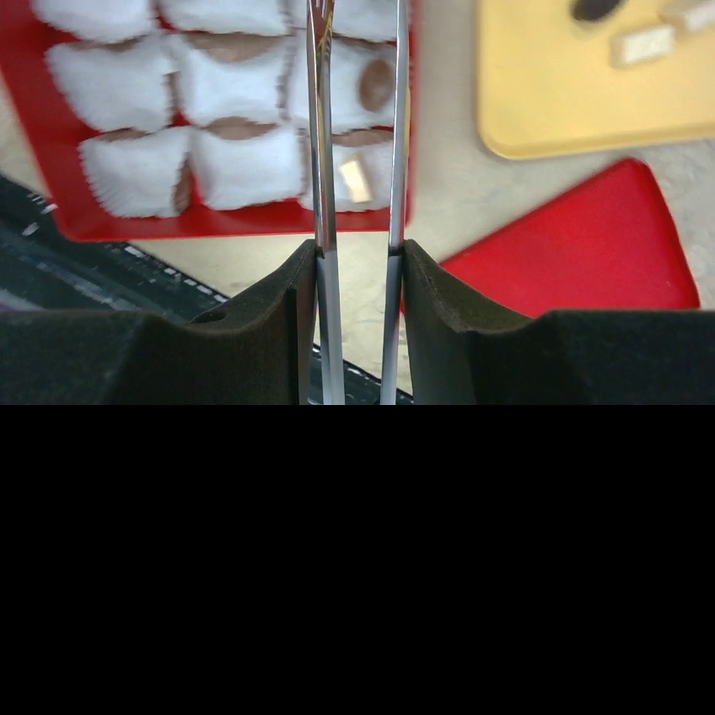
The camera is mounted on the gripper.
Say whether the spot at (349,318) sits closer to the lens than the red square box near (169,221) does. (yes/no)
no
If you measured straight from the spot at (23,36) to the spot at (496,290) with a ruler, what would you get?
About 40.8 centimetres, straight-line.
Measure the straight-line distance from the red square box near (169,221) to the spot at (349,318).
Close to 19.0 centimetres.
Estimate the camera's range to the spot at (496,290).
35.5 centimetres, roughly.
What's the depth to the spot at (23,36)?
22.5 centimetres or so.
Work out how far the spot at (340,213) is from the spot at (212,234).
Estimated: 9.6 centimetres.
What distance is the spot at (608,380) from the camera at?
Somewhere near 3.1 centimetres.
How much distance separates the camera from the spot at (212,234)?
Roughly 26.3 centimetres from the viewpoint.
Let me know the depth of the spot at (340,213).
About 29.3 centimetres from the camera.
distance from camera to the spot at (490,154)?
30.1 centimetres or so.
